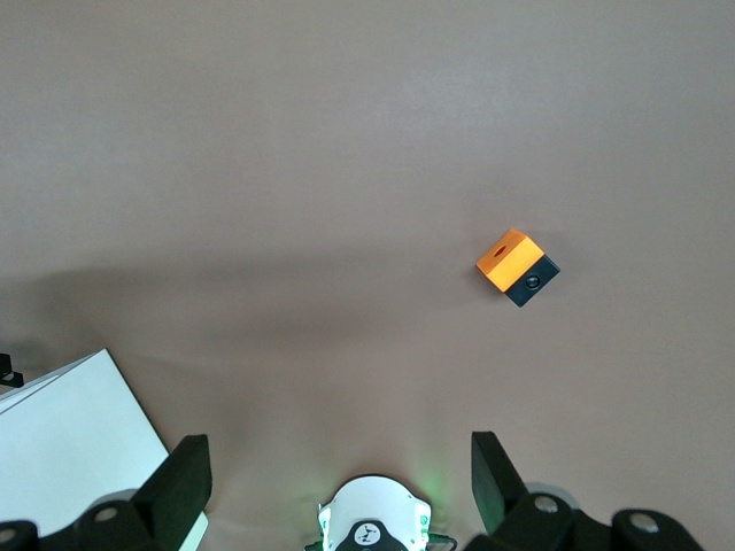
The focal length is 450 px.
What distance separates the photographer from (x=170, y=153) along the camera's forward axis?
24.59 inches

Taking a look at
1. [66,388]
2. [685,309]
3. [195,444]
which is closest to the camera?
[195,444]

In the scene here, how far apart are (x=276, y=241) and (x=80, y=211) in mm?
293

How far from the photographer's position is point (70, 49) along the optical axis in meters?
0.596

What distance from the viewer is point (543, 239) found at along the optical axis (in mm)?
633

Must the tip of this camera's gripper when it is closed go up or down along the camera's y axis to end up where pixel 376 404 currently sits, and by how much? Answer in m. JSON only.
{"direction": "down", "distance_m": 0.143}

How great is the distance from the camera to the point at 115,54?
596 mm

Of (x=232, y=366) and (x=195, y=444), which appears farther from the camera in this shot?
(x=232, y=366)

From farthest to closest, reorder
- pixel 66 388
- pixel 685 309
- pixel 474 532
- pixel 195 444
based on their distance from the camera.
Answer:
pixel 474 532
pixel 685 309
pixel 66 388
pixel 195 444

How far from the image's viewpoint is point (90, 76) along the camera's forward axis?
0.604m

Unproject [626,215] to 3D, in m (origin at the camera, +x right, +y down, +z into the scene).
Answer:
(0.360, -0.087, 0.620)

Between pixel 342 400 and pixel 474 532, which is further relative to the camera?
pixel 474 532

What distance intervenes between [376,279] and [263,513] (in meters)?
0.466

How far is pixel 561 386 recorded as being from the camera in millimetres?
688

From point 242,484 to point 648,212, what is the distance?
76.6 cm

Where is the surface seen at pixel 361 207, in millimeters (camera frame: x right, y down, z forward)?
(-13, -100, 632)

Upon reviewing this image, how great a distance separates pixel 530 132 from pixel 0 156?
74.9cm

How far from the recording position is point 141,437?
2.258ft

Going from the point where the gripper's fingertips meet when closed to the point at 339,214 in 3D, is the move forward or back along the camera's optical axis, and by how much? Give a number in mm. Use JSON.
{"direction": "forward", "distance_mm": 472}

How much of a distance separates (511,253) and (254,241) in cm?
36.0

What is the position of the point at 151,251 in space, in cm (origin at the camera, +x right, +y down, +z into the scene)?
(-32.7, -3.8, 66.1)

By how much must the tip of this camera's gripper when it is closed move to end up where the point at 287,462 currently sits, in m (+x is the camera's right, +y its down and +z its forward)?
(-0.127, 0.250, 0.577)

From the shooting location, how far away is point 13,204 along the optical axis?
2.136ft

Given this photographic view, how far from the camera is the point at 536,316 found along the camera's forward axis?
0.661 meters

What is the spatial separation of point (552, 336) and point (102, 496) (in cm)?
66.0

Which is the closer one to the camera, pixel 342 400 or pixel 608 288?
pixel 608 288

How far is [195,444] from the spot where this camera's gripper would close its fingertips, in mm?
51
